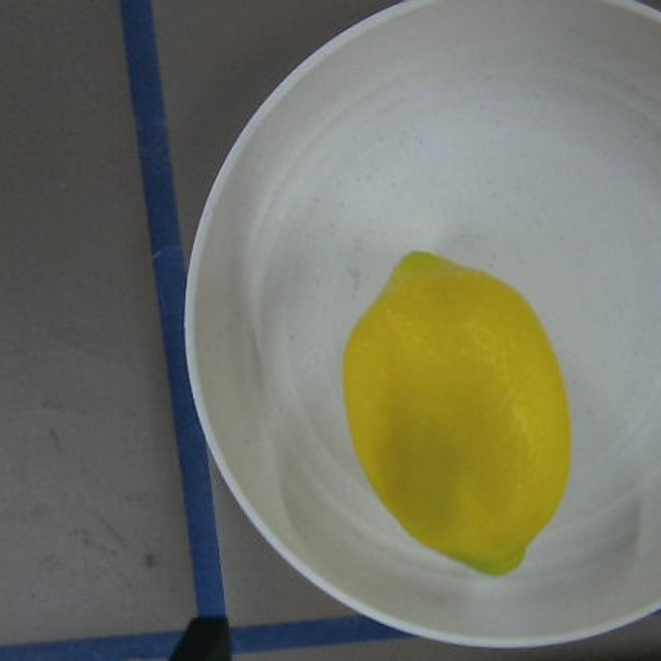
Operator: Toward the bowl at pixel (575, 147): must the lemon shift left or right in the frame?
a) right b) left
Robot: a
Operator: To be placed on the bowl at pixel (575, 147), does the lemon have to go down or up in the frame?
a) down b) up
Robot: b
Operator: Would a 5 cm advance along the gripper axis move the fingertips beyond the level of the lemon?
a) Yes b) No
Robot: a
